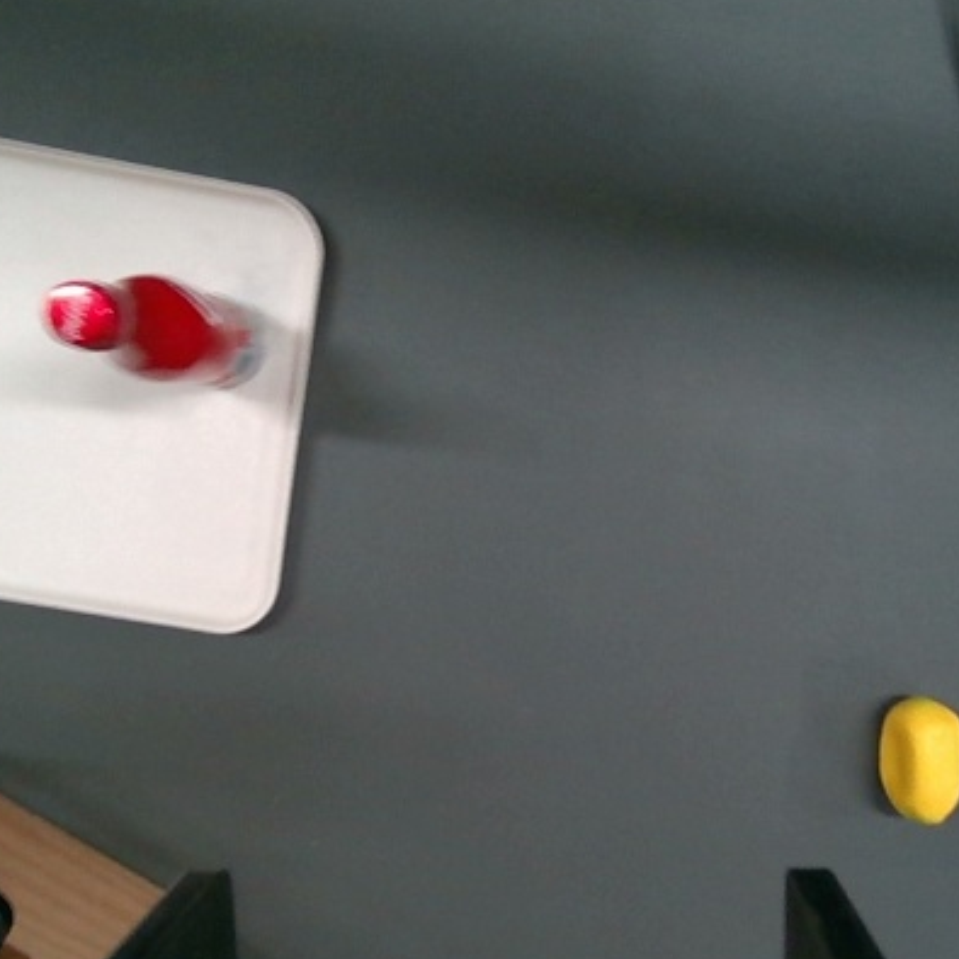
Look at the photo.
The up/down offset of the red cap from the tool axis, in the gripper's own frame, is 12.5 cm up.
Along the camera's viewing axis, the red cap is 39.4 cm out.
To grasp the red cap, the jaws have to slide left.
